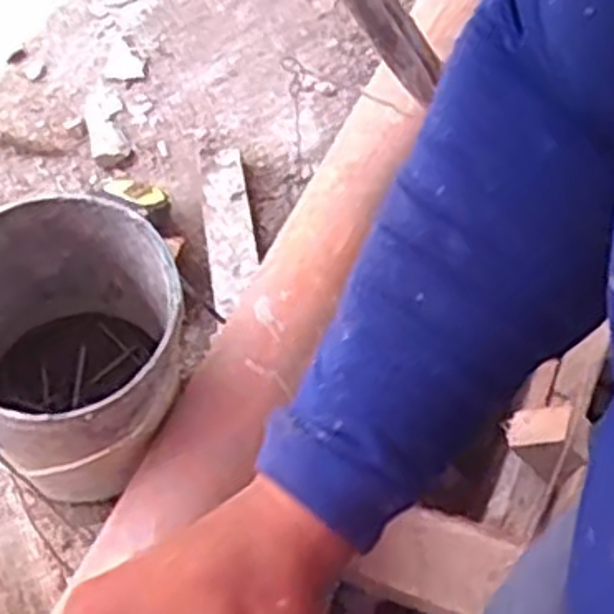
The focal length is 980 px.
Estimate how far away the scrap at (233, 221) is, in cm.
94.1
